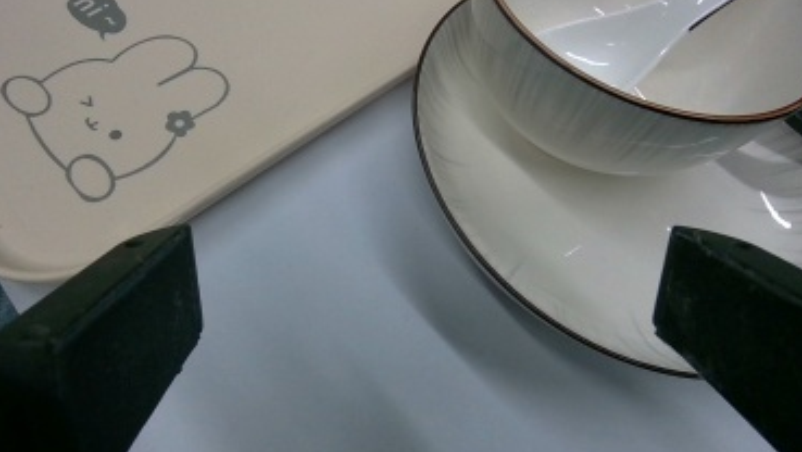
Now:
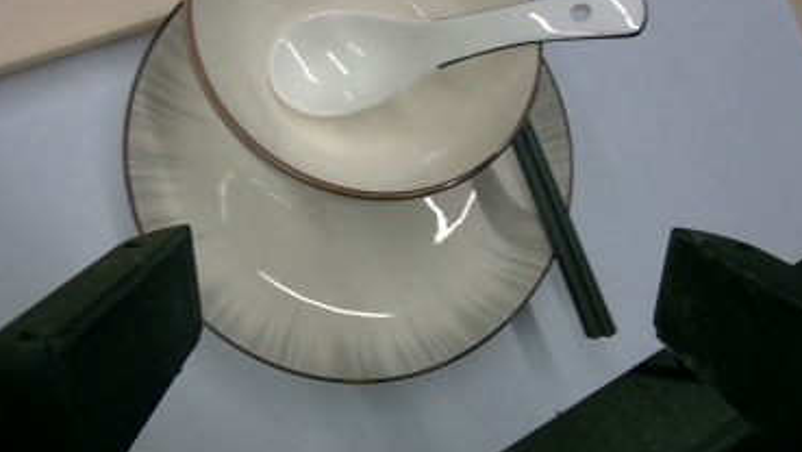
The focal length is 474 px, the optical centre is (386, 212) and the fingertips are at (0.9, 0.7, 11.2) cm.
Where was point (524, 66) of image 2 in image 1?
out of view
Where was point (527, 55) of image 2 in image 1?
out of view
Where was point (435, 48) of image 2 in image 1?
[679, 14]
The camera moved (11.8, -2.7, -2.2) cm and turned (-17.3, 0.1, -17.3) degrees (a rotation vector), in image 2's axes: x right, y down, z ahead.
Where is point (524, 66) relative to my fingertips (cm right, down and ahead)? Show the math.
Same point in image 1: out of view, so can't triangulate
Depth ~ 16.4 cm
Right of the camera = (x - centre x) * depth / focal length = (524 - 386) * 16.4 / 474 = 4.8 cm
Down from the camera = (y - centre y) * depth / focal length = (66 - 212) * 16.4 / 474 = -5.1 cm
Offset = (right, down, depth) - fingertips = (4.8, -5.1, 16.4) - (0.9, 0.7, 11.2) = (3.9, -5.8, 5.2) cm
Would the fingertips close on that exact spot? no
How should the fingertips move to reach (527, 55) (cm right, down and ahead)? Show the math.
Same point in image 1: out of view, so can't triangulate
Depth ~ 16.4 cm
Right of the camera = (x - centre x) * depth / focal length = (527 - 386) * 16.4 / 474 = 4.9 cm
Down from the camera = (y - centre y) * depth / focal length = (55 - 212) * 16.4 / 474 = -5.4 cm
Offset = (right, down, depth) - fingertips = (4.9, -5.4, 16.4) - (0.9, 0.7, 11.2) = (4.0, -6.1, 5.2) cm
Would the fingertips close on that exact spot? no
